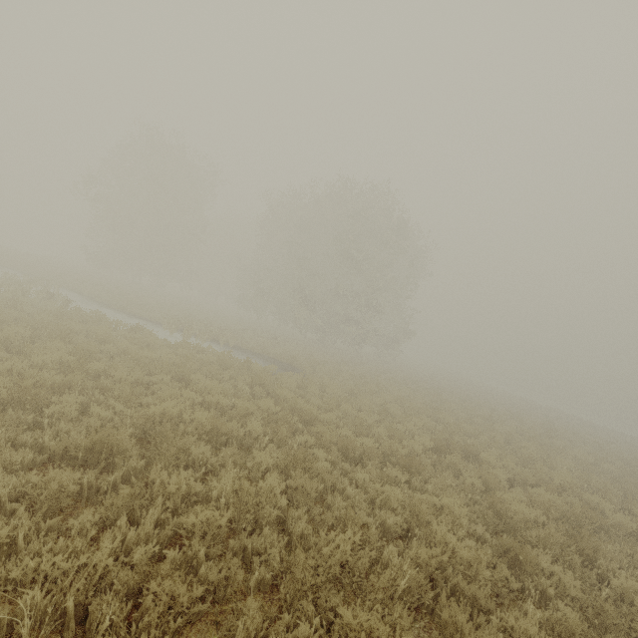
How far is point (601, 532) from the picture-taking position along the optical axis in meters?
7.56

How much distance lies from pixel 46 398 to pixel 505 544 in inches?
349

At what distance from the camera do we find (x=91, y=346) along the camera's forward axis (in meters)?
9.16

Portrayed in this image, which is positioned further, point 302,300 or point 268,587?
point 302,300

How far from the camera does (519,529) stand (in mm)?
6496

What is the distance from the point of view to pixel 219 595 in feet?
10.6

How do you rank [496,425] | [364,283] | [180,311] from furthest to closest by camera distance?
[364,283] > [180,311] > [496,425]

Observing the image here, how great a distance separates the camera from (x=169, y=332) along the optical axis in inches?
695

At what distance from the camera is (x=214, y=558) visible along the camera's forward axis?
3.82 metres

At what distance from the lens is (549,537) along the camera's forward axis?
6.01 metres

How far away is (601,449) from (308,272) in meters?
24.6

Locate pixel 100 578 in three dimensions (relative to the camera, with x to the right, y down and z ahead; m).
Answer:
(-2.24, 2.66, 3.27)

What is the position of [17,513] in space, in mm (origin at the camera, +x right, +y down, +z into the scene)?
(-3301, 2134, 3492)

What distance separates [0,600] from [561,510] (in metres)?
10.2

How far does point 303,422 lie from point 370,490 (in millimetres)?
2999

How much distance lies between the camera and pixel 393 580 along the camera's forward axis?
3.80 m

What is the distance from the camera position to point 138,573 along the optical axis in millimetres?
3082

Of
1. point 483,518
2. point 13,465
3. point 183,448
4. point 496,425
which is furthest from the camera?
point 496,425

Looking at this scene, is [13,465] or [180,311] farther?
[180,311]

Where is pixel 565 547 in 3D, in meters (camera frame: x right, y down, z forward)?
(4.80, 4.45, 6.21)

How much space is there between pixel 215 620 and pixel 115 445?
9.71 feet

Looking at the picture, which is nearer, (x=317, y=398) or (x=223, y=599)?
(x=223, y=599)

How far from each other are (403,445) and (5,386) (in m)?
9.26
